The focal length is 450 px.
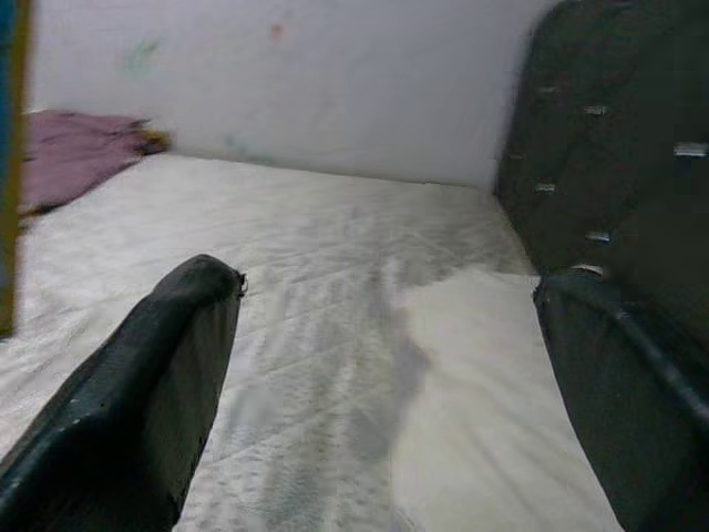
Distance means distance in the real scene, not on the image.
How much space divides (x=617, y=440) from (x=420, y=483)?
1.227ft

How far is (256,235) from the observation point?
1.025m

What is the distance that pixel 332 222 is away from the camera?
44.11 inches

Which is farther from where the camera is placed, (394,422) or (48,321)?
(48,321)

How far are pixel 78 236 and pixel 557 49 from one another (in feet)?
3.658

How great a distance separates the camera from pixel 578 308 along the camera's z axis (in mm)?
85

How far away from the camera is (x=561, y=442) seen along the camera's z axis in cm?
38.4

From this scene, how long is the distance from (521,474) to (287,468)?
27.5 cm

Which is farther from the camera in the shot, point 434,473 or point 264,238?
point 264,238

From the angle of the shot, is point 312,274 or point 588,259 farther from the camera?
point 312,274

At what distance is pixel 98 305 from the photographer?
2.484 feet

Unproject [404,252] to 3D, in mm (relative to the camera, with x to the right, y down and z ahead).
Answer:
(112, -20, 1013)

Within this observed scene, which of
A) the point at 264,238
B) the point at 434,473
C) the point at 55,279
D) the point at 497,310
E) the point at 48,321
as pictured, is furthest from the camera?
the point at 264,238

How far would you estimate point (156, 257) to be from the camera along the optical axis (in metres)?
0.902

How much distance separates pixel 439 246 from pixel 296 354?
0.490 metres

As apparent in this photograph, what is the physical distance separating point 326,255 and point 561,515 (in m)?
0.700

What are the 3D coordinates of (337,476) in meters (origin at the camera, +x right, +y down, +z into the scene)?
(-0.021, 0.250, 0.525)

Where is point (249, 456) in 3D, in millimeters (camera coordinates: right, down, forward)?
(-125, 231, 535)

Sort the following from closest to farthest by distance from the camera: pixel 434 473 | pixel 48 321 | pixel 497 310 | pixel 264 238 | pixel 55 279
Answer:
pixel 434 473 < pixel 497 310 < pixel 48 321 < pixel 55 279 < pixel 264 238

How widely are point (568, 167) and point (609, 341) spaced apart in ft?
2.944

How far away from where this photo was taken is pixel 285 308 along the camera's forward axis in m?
0.794

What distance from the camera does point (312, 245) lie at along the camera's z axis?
3.303 ft

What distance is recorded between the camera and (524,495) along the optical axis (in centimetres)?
35.4
